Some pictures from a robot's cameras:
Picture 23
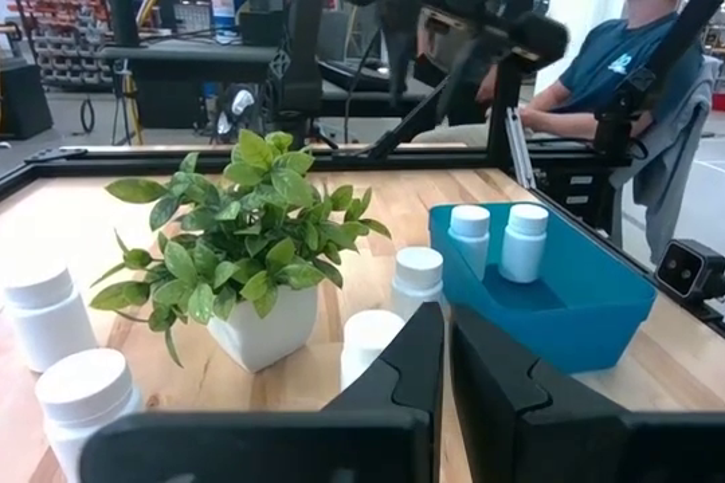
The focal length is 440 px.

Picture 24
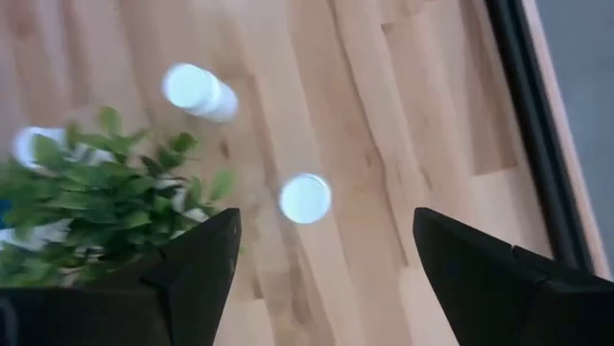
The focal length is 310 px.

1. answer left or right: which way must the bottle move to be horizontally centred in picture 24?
Right.
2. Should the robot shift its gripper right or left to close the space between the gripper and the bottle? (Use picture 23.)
Right.
